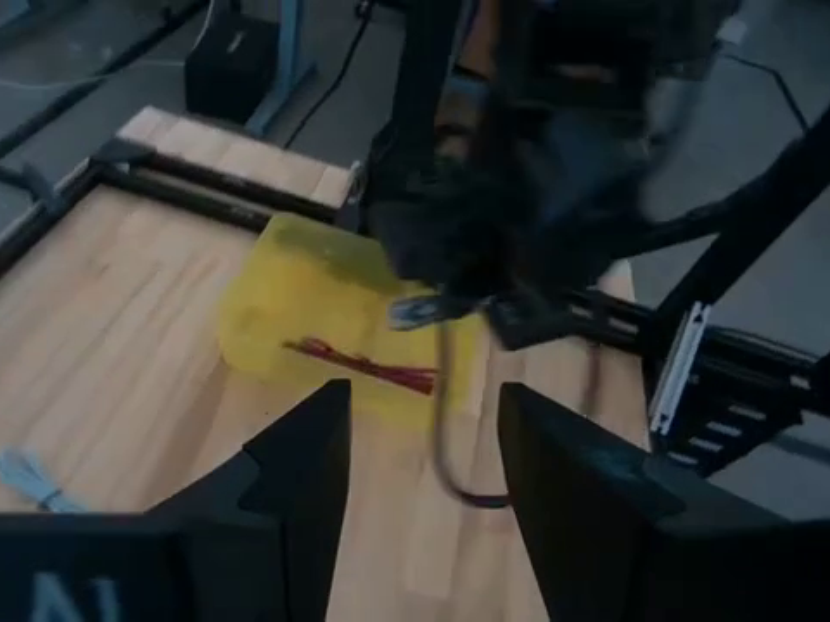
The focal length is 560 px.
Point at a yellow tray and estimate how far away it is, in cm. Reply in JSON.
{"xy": [315, 287], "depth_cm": 67.1}
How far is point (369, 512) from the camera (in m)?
0.507
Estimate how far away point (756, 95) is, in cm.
379.9
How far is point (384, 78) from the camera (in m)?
2.872
